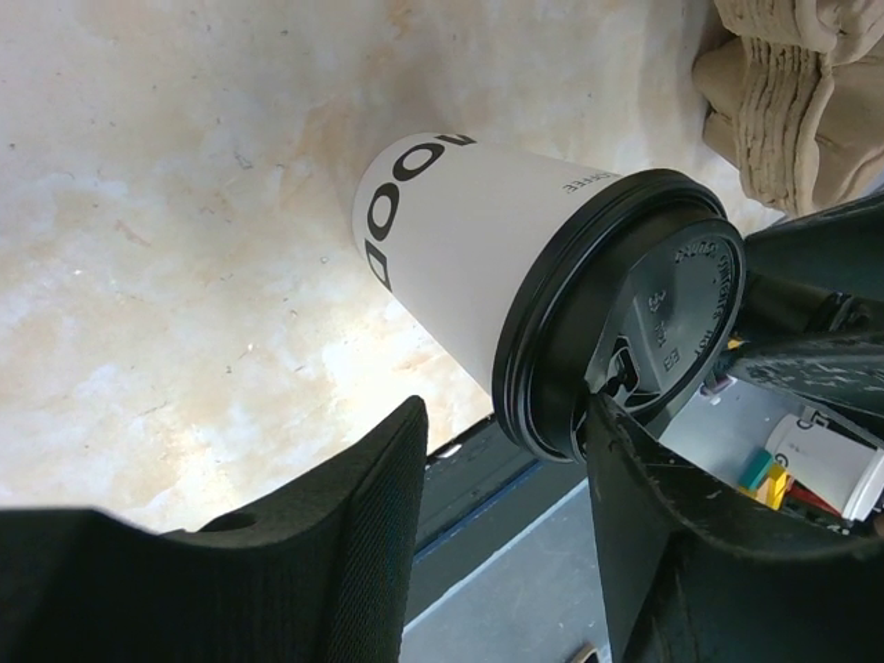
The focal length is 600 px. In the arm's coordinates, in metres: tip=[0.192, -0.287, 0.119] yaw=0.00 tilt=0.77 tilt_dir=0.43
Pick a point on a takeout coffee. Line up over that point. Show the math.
Takeout coffee: at (491, 264)
Going straight down, the gripper lands at: (505, 409)
Gap right in the image ≈ 0.014 m (as if seen from straight overhead; perspective puts the point's pixel left of the landing spot)
Gap up in the image ≈ 0.028 m
Image right, in the arm's axes = (cos(yaw), sin(yaw)) = (cos(0.00), sin(0.00)) = (1.000, 0.000)
Image up, in the arm's axes = (-sin(yaw), cos(yaw)) = (0.000, 1.000)
Move = gap right * image right + gap up * image up = 0.014 * (1.000, 0.000) + 0.028 * (0.000, 1.000) = (0.014, 0.028) m
Goal = tip + move = (0.192, -0.287) + (0.014, 0.028) = (0.206, -0.259) m
Length of the move = sqrt(0.014^2 + 0.028^2) = 0.031 m
Lined up before the move (within 0.02 m)? 0.031 >= 0.02, so no
